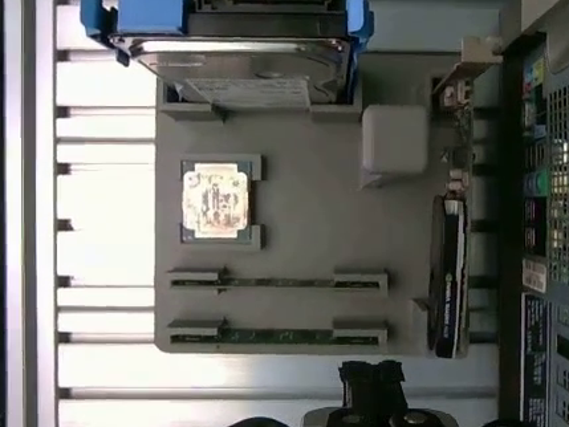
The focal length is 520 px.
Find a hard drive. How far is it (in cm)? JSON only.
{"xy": [231, 52], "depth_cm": 21.7}
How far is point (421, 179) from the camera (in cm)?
35.8
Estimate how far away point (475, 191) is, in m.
0.367
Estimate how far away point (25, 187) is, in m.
0.368
